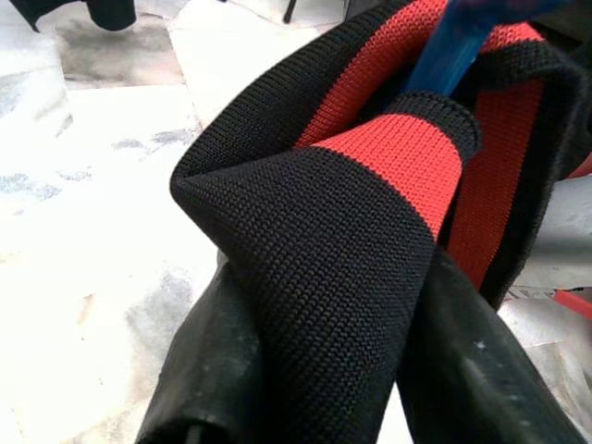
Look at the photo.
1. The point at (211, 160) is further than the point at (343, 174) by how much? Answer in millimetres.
Around 21 millimetres, I think.
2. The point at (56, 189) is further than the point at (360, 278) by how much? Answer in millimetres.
Around 807 millimetres, I think.
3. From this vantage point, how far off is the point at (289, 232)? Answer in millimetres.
It's 59 millimetres away.
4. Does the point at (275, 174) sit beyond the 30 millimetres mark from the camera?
yes
